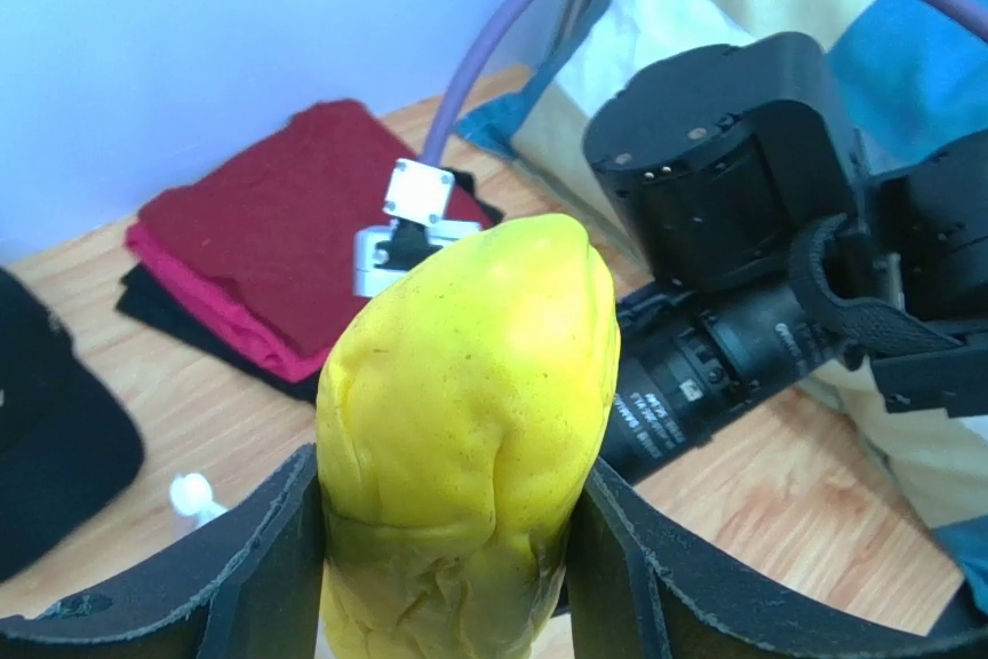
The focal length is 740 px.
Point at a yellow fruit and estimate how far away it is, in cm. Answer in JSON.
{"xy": [469, 370], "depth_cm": 10.9}
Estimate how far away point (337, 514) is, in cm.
12.9
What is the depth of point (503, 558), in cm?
12.4
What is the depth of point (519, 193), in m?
0.776
